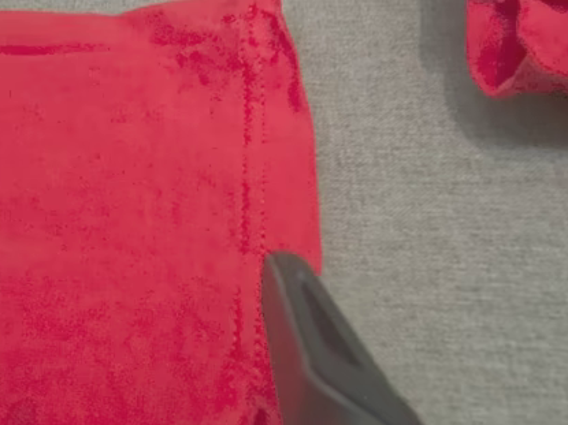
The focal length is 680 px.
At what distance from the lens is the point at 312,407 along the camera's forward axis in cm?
8.3

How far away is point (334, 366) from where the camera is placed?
0.08m

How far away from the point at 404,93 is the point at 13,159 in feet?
0.35

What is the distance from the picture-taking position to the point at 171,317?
0.14 m

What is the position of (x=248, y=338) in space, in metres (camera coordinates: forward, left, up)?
(0.137, 0.007, -0.025)

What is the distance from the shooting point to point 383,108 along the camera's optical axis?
19.2 cm

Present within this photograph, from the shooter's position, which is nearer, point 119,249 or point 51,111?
point 119,249

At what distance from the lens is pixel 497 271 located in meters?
0.16

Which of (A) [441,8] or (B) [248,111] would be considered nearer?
(B) [248,111]

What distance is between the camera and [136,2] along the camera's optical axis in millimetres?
223

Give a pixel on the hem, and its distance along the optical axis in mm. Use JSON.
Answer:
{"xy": [255, 115], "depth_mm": 178}

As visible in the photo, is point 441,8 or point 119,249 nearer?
point 119,249

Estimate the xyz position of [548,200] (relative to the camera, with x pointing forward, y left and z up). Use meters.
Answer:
(0.175, -0.059, 0.003)

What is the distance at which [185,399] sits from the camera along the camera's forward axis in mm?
128

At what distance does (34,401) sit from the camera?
12.5 cm

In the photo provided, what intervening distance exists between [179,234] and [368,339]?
46 millimetres

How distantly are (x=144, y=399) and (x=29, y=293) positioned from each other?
0.120 ft

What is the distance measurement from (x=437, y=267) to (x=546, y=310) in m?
0.02
